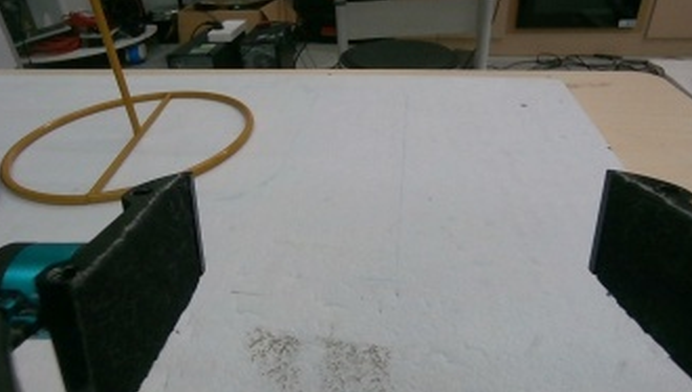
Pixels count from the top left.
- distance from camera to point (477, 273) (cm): 19.1
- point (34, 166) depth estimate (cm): 28.5
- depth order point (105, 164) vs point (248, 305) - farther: point (105, 164)
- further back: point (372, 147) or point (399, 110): point (399, 110)
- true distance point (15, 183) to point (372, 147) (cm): 20.8
